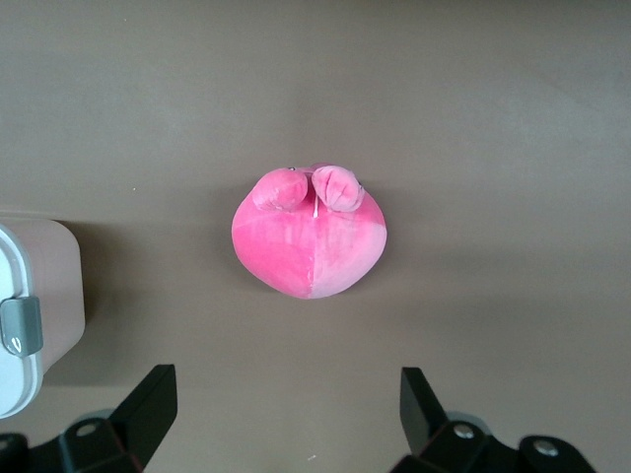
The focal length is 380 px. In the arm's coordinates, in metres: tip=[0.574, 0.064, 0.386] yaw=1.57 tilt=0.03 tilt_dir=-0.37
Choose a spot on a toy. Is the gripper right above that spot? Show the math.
Toy: at (311, 233)
Spot straight below the gripper: (308, 259)
Gap right in the image ≈ 0.003 m
Gap up in the image ≈ 0.029 m
Image right, in the arm's axes = (cos(yaw), sin(yaw)) = (cos(1.57), sin(1.57)) = (0.001, 1.000)
Image up, in the arm's axes = (-sin(yaw), cos(yaw)) = (-1.000, 0.001)
Move = gap right × image right + gap up × image up = 0.003 × (0.001, 1.000) + 0.029 × (-1.000, 0.001) = (-0.029, 0.003) m
Target = tip + move = (0.574, 0.064) + (-0.029, 0.003) = (0.545, 0.067) m
Distance to move = √((-0.029)² + 0.003²) = 0.029 m
Lined up (within 0.02 m)? 0.029 ≥ 0.02, so no
